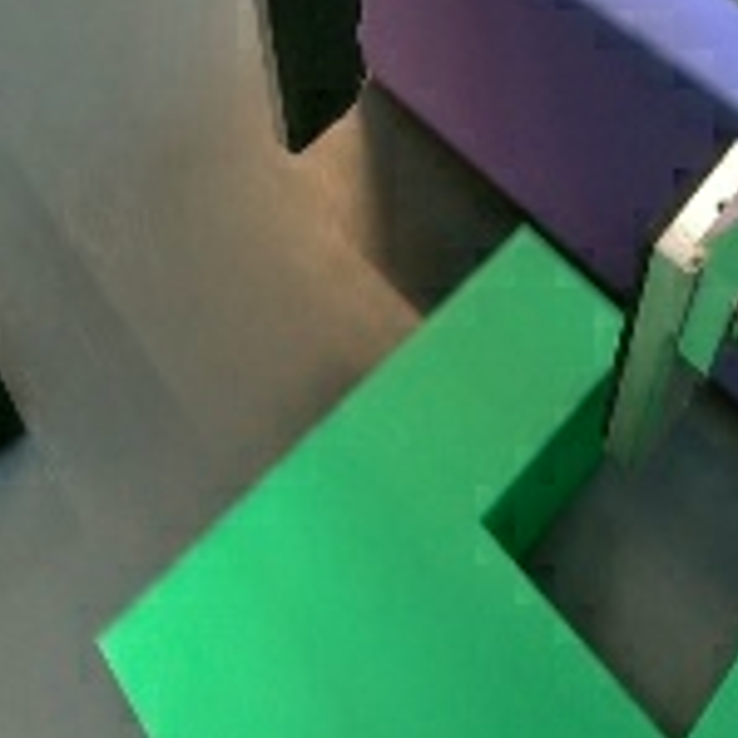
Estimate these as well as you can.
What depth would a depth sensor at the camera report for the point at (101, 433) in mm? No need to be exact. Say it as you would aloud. one hundred seventy-six millimetres
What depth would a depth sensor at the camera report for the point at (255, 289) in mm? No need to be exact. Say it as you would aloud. one hundred ninety-five millimetres
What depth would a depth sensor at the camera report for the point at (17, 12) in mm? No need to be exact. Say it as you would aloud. two hundred fifty-six millimetres
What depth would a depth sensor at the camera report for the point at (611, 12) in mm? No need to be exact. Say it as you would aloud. one hundred fifty-three millimetres
